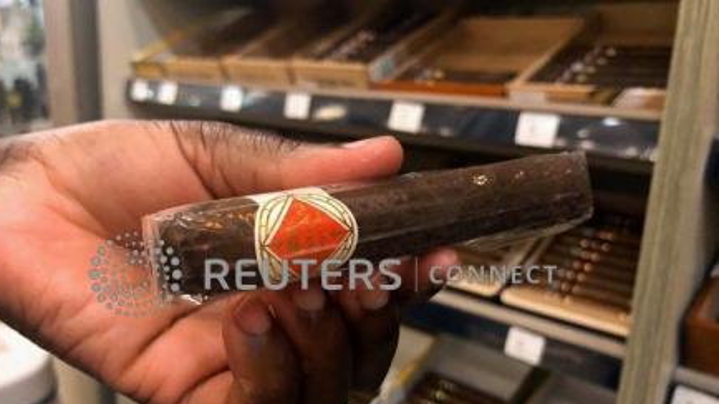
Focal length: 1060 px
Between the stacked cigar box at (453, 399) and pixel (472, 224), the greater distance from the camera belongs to the stacked cigar box at (453, 399).
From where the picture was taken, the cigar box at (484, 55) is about 43.8 inches away.
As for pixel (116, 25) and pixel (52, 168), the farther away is pixel (116, 25).
